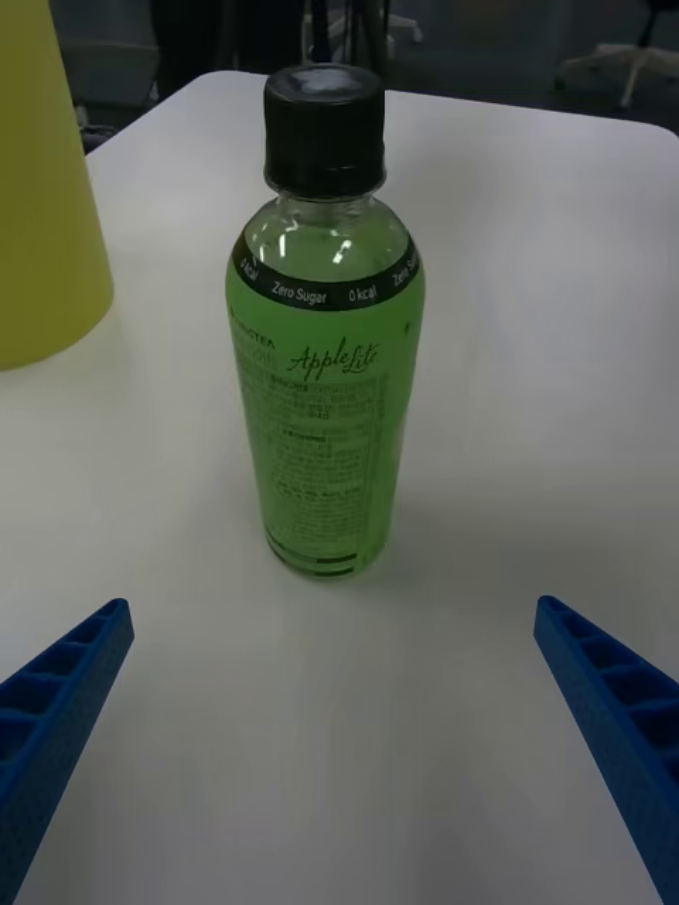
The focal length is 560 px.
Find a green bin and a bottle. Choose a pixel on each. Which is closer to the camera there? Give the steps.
Green bin: at (44, 200), depth ≈ 32.0 cm
Bottle: at (324, 338), depth ≈ 15.5 cm
Compare the depths: 15.5 < 32.0
Closer: bottle
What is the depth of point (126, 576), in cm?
27.2
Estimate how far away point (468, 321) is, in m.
0.403
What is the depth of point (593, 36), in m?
3.254
